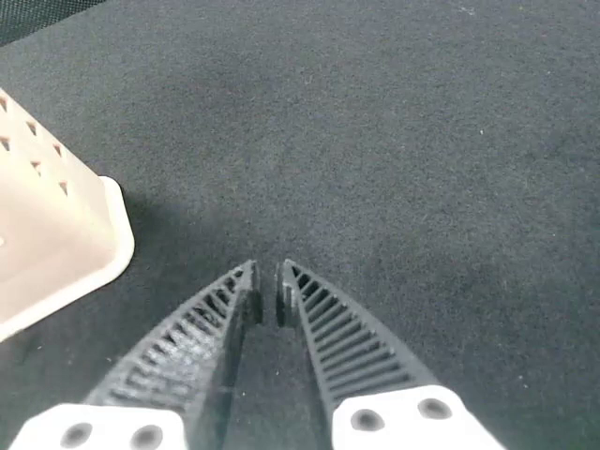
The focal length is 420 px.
Is the black table at [422, 141] more than 80 mm from where the picture was taken? Return a boolean.
Answer: True
Estimate the extra distance from the camera to the spot at [111, 204] compared with the spot at [435, 188]. (in mm)
Answer: 39
What's the camera's distance to the spot at [18, 157], in mm?
Answer: 159
